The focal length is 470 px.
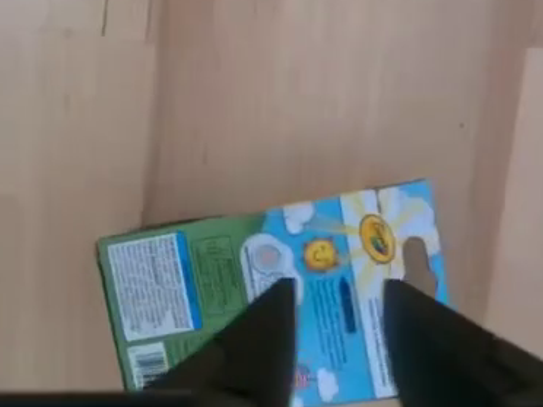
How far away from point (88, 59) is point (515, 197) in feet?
0.565

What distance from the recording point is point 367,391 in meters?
0.154

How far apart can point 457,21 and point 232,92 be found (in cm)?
8.8

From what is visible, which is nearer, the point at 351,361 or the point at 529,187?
the point at 351,361

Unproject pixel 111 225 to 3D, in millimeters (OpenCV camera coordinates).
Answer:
(-62, 9, 189)

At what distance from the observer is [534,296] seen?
0.178 meters

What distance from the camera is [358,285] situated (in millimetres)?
152

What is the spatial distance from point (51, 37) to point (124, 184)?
0.203ft

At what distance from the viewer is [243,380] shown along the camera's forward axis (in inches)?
2.43

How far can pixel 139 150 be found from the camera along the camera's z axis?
186 mm

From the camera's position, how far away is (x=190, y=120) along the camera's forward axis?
0.184 m

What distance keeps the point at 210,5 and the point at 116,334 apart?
4.88 inches

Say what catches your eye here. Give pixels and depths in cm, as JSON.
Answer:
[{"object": "flat green-white-blue crayon packet", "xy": [210, 293], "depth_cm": 15.7}]

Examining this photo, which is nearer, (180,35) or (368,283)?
(368,283)

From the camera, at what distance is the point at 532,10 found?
0.566ft

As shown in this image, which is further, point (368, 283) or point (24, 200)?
point (24, 200)

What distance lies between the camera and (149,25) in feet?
0.601

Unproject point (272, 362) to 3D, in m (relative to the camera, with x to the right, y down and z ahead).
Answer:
(0.000, 0.025, 0.072)
